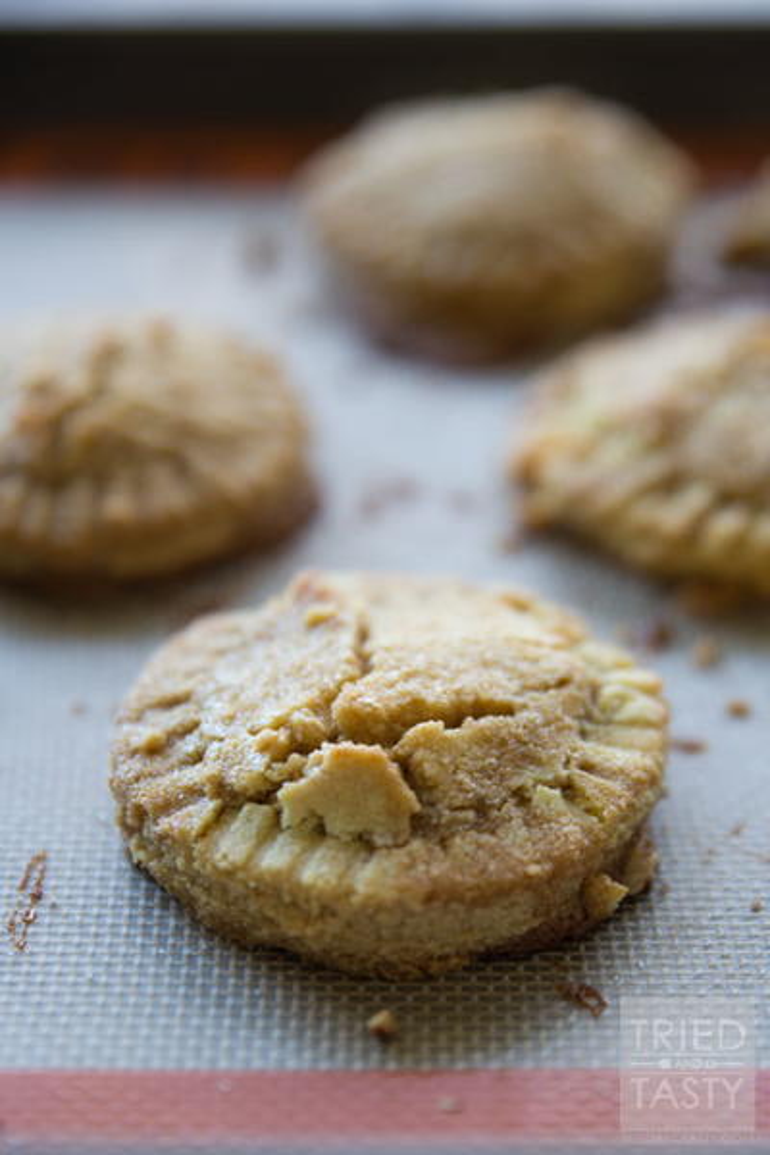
Q: For this image, is the camera closer to the point at x=58, y=343 or not, when compared with the point at x=455, y=830?
A. Yes
B. No
A: B
Q: How far away does the cracked pie crust near x=393, y=774 sit from the point where this was shot?
A. 27 centimeters
B. 42 centimeters
A: A
Q: Please tell me the depth of the point at x=8, y=921 as seen from the camera.
A. 10 centimeters
B. 29 centimeters
C. 17 centimeters
D. 48 centimeters
A: B
